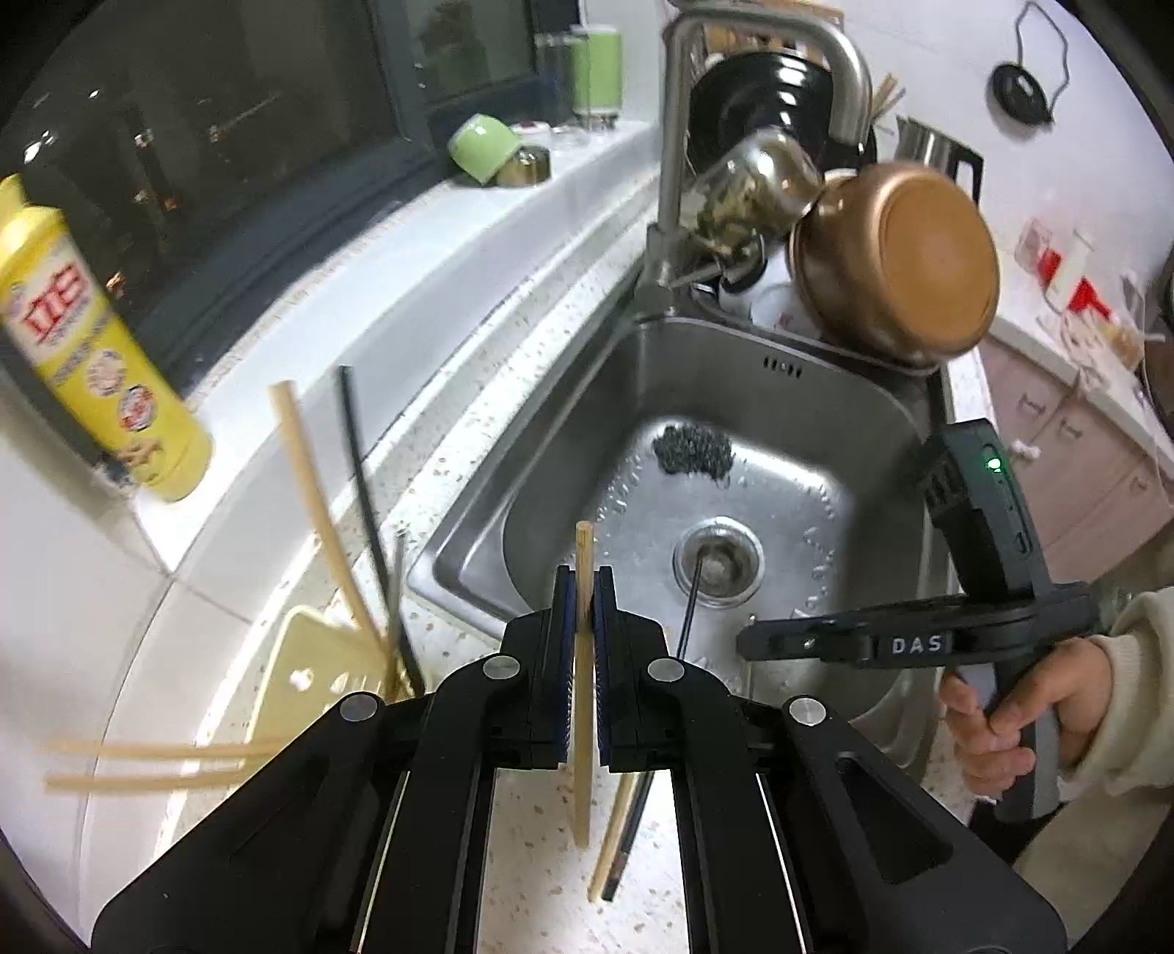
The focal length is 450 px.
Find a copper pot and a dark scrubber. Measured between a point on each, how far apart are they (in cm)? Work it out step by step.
Copper pot: pixel (918, 264), depth ≈ 29.1 cm
Dark scrubber: pixel (693, 452), depth ≈ 56.8 cm
Difference in the image plane ≈ 23.0 cm
Depth difference = 56.8 - 29.1 = 27.7 cm
Total distance = √(difference in the image plane² + depth difference²) = √(23.0² + 27.7²) = 36.0 cm
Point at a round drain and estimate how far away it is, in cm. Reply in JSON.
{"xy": [717, 562], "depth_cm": 53.7}
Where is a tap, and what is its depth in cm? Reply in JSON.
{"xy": [683, 109], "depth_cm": 30.1}
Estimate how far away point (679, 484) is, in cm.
57.1
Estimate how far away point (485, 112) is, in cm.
42.7
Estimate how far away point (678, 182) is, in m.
0.369
